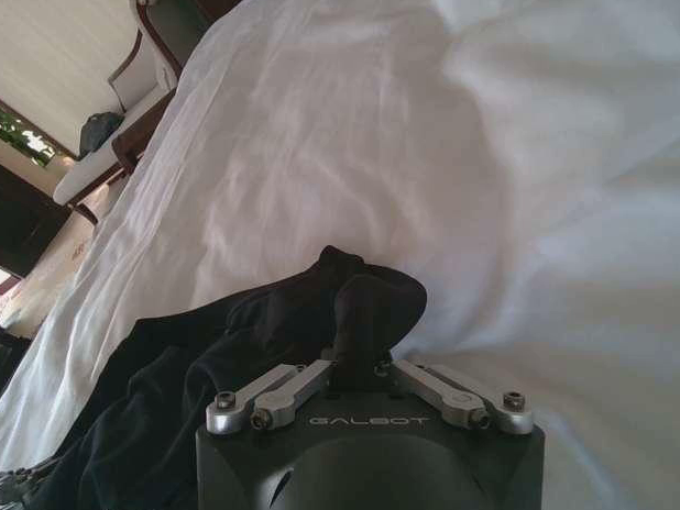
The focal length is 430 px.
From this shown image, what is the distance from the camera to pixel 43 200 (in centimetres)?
435.6

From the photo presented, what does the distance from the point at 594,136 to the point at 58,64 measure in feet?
13.48

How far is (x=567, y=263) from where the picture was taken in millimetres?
198

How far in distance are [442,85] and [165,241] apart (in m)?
0.34

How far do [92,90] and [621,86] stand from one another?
4.08 metres

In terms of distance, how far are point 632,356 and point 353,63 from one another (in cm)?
39.8

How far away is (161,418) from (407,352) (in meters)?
0.17

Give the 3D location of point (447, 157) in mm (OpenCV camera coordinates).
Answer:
(71, -65, 288)

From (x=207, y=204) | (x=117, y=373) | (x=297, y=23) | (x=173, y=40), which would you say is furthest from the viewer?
(x=173, y=40)

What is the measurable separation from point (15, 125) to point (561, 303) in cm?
540.9

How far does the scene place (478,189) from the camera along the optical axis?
25.8cm

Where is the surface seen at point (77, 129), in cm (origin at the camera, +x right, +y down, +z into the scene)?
(-230.2, -110.6, 371.5)

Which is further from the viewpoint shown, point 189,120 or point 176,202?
point 189,120

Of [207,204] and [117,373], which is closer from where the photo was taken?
[117,373]

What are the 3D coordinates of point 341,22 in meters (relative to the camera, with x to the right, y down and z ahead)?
(0.002, -0.306, 0.566)

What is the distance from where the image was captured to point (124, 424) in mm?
276

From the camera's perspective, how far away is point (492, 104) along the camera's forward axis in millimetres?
285

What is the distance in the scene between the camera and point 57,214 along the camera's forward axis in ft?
14.41

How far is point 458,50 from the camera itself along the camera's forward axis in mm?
348

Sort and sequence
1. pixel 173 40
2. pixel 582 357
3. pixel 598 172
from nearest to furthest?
pixel 582 357, pixel 598 172, pixel 173 40

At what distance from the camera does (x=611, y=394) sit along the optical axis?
0.520 ft

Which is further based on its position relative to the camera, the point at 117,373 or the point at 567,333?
the point at 117,373

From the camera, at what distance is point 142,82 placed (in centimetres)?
326.7
